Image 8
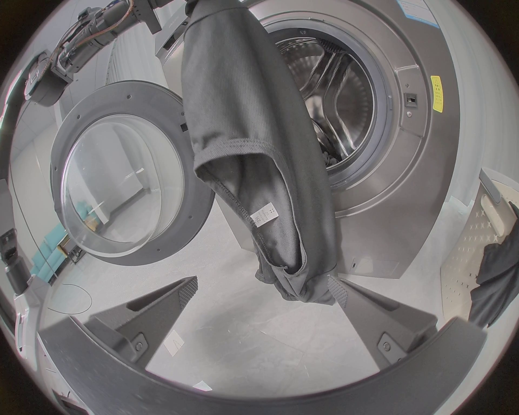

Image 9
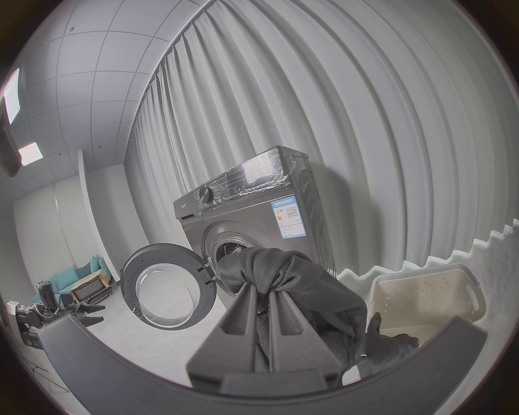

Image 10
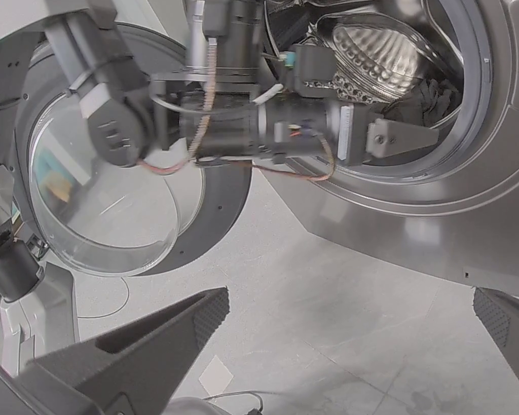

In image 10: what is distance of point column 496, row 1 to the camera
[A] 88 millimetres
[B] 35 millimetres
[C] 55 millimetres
A
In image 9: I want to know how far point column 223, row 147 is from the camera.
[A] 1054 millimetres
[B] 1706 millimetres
A
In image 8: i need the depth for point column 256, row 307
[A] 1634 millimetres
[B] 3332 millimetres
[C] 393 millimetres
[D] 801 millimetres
C
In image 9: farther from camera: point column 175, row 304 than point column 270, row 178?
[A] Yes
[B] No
A
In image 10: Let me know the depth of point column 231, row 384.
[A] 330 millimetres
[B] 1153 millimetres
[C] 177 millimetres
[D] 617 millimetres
D
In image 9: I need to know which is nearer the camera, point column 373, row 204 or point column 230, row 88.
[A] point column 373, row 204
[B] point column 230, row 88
A
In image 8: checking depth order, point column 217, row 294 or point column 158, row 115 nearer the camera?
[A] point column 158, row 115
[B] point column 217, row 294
A
